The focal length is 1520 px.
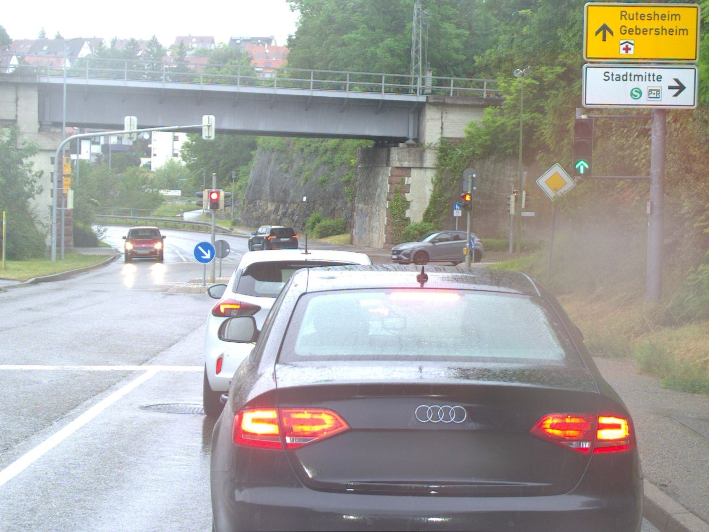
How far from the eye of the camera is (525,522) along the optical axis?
550cm

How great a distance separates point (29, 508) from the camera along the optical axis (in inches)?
339

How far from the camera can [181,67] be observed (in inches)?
3048

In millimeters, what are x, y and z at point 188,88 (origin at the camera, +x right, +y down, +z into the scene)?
(-8566, -9115, 78558)

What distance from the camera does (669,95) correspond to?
69.4 ft

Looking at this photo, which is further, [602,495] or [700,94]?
[700,94]

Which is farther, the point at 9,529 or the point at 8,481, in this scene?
the point at 8,481

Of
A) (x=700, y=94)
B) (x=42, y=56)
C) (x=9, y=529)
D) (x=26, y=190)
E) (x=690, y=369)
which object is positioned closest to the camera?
(x=9, y=529)

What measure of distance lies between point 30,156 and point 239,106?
51.3ft

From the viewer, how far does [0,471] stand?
9855 millimetres

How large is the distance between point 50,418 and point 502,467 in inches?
306

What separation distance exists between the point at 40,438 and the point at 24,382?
4613mm

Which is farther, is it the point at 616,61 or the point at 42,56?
the point at 42,56

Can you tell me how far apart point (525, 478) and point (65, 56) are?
73.1 m

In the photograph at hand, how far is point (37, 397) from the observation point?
1458cm

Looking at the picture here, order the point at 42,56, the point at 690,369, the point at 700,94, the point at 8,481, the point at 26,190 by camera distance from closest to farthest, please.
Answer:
the point at 8,481 < the point at 690,369 < the point at 700,94 < the point at 26,190 < the point at 42,56

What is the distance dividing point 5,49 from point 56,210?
328 inches

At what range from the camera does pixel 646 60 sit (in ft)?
69.4

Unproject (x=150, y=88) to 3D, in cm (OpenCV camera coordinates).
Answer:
(-1050, -911, 7819)

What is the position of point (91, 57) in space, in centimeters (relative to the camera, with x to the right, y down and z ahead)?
(-1322, -1039, 7628)

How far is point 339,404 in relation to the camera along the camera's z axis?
559 centimetres

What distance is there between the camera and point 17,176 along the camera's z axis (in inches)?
2562

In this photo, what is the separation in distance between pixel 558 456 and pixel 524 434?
16cm
